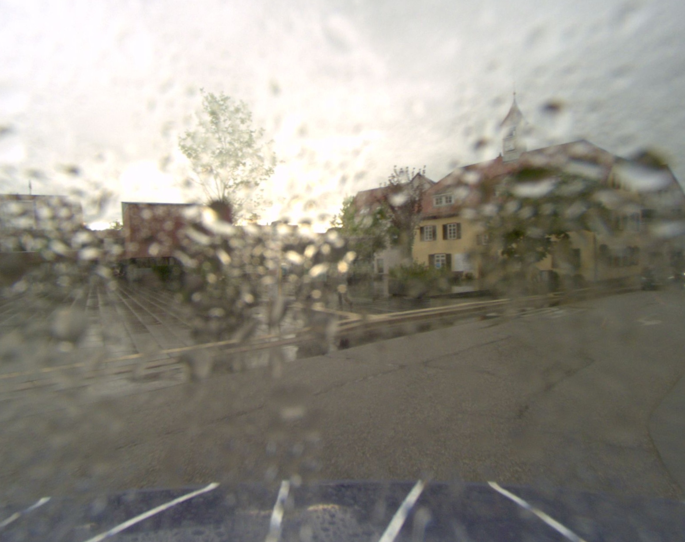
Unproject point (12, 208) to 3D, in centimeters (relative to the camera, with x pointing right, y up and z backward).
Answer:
(-5004, 946, -5431)

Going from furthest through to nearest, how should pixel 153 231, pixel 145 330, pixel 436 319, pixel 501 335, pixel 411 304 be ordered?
pixel 153 231 → pixel 411 304 → pixel 436 319 → pixel 501 335 → pixel 145 330

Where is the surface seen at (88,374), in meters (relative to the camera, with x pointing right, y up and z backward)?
(-4.45, -1.80, -6.40)

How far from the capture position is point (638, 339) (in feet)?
36.0

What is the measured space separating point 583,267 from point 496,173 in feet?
43.8

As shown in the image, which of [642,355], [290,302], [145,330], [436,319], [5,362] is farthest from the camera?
[290,302]

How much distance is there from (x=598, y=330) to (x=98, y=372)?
42.3 ft

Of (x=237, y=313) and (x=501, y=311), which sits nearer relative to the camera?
(x=237, y=313)

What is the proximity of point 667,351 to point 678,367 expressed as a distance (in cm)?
158

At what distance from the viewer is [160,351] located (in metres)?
8.12

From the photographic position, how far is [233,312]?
1179 centimetres

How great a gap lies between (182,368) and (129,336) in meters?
3.71

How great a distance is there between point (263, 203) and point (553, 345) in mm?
9059

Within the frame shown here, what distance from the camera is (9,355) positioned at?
7.42m

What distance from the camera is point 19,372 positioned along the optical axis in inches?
249

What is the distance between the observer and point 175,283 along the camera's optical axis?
47.4 m

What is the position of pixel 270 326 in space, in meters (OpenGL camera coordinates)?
(-2.22, -1.65, -11.66)

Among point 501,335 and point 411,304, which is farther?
point 411,304

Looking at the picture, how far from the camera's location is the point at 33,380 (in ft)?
19.3

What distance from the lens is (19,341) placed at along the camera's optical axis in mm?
8842

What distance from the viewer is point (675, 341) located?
10619mm

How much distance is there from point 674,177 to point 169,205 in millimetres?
75341

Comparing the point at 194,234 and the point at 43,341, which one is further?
the point at 194,234
